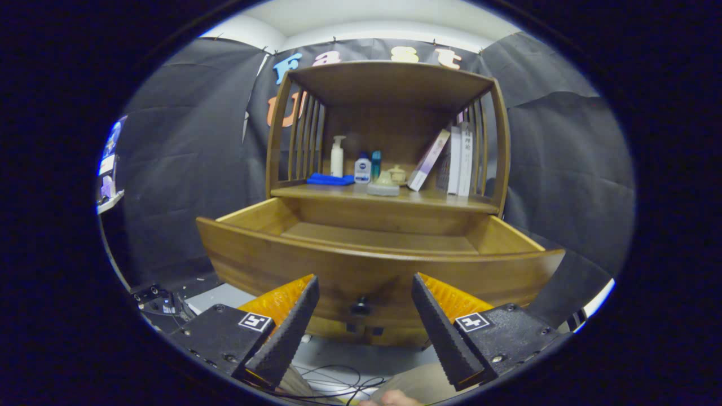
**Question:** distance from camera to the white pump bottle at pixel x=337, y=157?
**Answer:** About 621 mm.

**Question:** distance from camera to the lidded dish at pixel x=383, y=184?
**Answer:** About 394 mm.

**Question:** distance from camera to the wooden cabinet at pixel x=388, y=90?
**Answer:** About 460 mm.

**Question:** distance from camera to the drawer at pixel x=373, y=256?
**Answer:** About 143 mm.

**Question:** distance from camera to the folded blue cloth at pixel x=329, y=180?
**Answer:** About 575 mm.

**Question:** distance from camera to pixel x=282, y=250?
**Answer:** About 155 mm.

